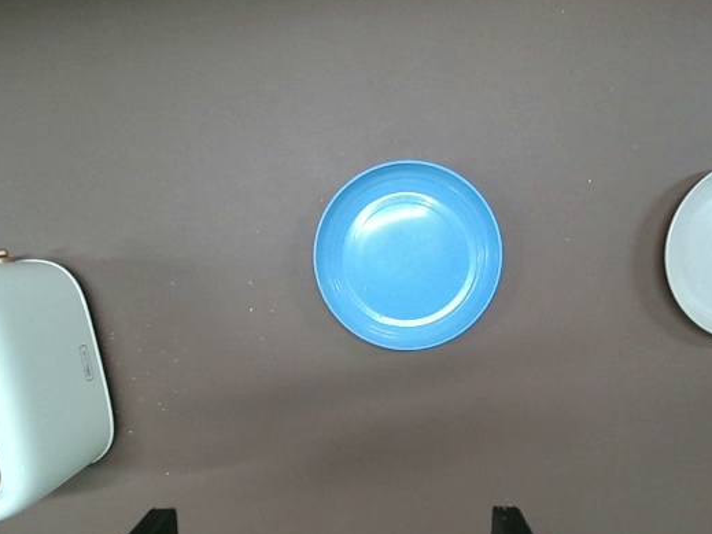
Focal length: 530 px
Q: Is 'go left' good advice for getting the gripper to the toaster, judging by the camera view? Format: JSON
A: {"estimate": "yes"}
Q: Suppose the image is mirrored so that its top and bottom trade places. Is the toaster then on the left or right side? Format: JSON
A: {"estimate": "left"}
